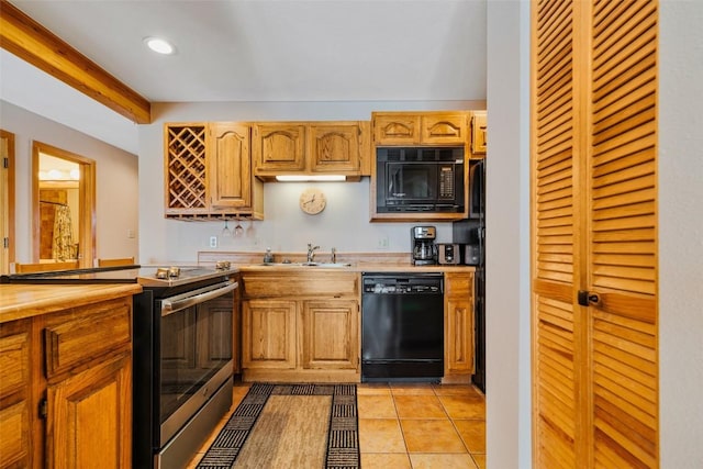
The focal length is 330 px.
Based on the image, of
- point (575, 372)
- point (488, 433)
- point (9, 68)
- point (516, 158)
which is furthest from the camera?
point (9, 68)

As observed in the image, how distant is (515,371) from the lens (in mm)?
1089

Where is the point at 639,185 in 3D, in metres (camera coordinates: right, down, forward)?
(0.60, -0.10, 0.69)

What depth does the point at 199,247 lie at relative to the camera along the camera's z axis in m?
3.15

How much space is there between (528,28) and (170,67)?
2519mm

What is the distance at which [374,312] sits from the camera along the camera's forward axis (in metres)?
2.54

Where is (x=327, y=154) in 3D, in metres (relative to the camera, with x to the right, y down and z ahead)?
(-0.20, -0.68, 2.80)

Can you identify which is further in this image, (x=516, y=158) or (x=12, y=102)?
(x=12, y=102)

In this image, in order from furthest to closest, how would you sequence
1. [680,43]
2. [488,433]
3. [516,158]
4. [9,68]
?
[9,68] → [488,433] → [516,158] → [680,43]

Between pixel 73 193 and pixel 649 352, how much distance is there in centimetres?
672

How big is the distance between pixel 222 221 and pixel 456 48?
2414mm

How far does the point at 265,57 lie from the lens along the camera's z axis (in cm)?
239

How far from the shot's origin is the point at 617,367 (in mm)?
744

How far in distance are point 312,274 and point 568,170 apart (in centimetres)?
195

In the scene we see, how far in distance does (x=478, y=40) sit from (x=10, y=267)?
4.67 m

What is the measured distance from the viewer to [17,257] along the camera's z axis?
11.1ft

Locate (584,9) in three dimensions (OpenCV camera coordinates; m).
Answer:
(0.59, -0.57, 0.83)

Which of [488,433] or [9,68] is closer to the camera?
[488,433]

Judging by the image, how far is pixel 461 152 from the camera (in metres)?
2.74

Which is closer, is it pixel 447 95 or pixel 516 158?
pixel 516 158

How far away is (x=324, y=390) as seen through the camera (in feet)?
8.13

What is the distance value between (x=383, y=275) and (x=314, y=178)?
1103mm

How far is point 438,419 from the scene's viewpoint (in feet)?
6.80
